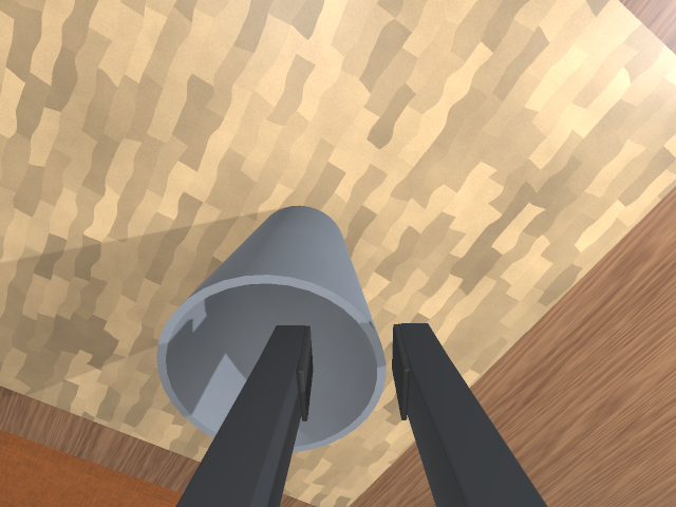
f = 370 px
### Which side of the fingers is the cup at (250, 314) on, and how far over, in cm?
left: 5.1

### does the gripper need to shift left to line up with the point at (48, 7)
Yes

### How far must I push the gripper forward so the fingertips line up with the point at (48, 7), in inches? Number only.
4.2

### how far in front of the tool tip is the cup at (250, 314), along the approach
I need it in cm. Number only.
6.9

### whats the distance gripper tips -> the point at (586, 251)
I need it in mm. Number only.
192

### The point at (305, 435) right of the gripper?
No

